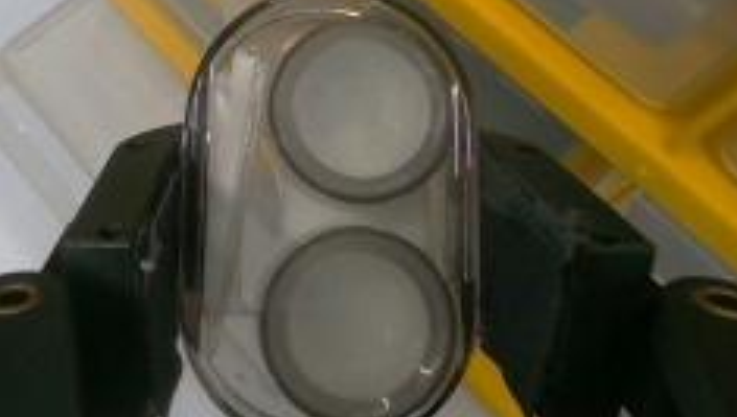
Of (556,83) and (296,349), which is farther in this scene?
(556,83)

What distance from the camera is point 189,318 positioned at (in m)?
0.084

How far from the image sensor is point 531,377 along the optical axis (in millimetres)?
79

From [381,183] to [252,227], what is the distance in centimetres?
1.6

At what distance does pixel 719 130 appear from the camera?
13.5cm

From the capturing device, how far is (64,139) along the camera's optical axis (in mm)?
150

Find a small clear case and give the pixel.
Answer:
(330, 221)

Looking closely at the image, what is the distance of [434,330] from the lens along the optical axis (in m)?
0.083

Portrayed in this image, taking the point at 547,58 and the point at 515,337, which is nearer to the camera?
the point at 515,337

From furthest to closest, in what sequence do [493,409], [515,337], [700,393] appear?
[493,409]
[515,337]
[700,393]

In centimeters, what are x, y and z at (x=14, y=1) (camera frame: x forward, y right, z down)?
(36.9, -21.0, -12.3)

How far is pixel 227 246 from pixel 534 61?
0.296 feet

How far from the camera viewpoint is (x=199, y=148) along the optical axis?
3.30 inches

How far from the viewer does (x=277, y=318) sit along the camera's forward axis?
8.2 centimetres

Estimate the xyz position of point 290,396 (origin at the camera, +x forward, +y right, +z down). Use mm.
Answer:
(81, -9, 22)

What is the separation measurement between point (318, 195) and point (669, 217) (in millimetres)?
95

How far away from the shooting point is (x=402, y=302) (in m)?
0.083
